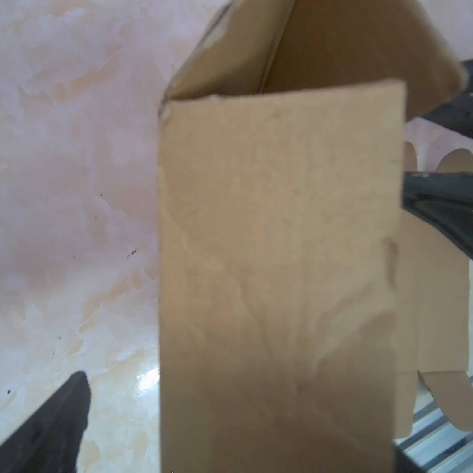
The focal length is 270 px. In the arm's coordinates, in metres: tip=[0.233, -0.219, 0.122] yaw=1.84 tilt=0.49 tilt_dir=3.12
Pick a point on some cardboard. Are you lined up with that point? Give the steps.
Cardboard: at (280, 168)
Spot straight below the gripper: (174, 304)
Gap right in the image: about 0.010 m
Gap up in the image: about 0.064 m
Image right, in the arm's axes = (cos(yaw), sin(yaw)) = (cos(1.84), sin(1.84)) = (-0.266, 0.964)
Image up, in the arm's axes = (-sin(yaw), cos(yaw)) = (-0.964, -0.266)
Move = gap right * image right + gap up * image up = 0.010 * (-0.266, 0.964) + 0.064 * (-0.964, -0.266) = (-0.064, -0.007) m
Goal = tip + move = (0.233, -0.219) + (-0.064, -0.007) = (0.169, -0.226) m
Distance to move = sqrt((-0.064)^2 + (-0.007)^2) = 0.064 m
Lined up (within 0.02 m)? 0.064 >= 0.02, so no
